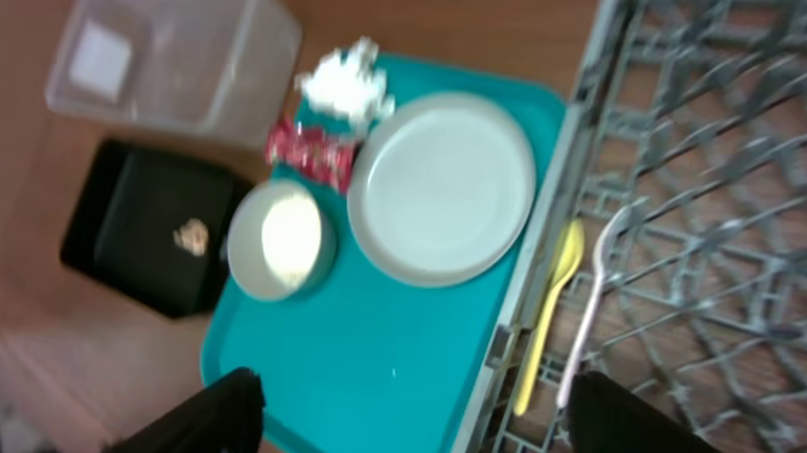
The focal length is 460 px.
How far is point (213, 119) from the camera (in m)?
0.464
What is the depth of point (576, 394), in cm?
9.1
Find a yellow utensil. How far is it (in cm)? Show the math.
Location: (565, 262)
Edge pixels: (515, 414), (579, 222)
Apparent size = √((579 − 515)² + (414 − 222)²) = 202 px
Physical size ≈ 15.7 cm
Distance from the camera = focal length × physical size ÷ apparent size = 460 × 15.7 ÷ 202 = 35.8 cm
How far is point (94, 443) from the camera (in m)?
0.576
